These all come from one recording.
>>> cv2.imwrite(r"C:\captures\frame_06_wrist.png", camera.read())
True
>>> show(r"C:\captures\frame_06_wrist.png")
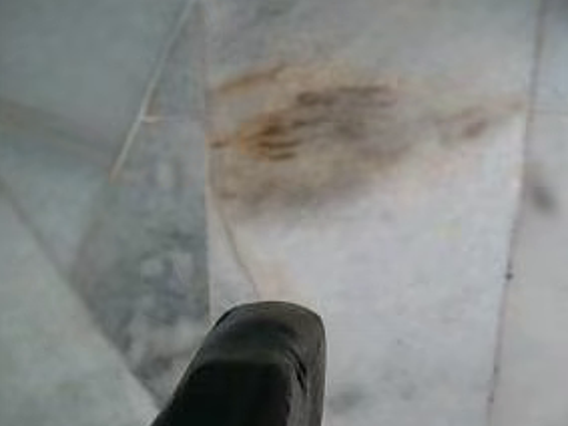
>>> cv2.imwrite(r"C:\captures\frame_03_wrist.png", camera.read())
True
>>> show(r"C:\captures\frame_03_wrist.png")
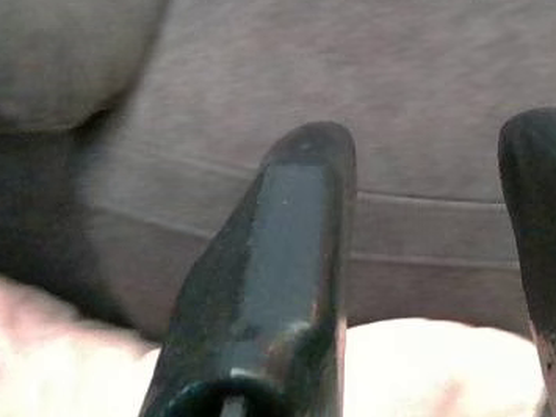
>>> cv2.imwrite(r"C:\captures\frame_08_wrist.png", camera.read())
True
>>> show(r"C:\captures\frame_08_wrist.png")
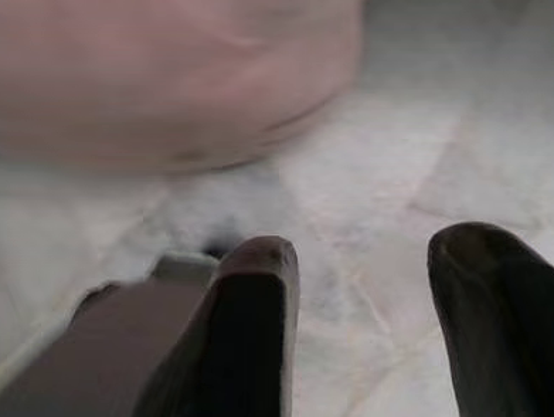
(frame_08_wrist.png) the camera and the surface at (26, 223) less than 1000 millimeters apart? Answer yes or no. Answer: Yes
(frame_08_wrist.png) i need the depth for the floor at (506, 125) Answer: Looks like 632 millimeters.
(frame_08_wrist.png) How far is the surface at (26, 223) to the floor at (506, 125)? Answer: approx 543 millimeters
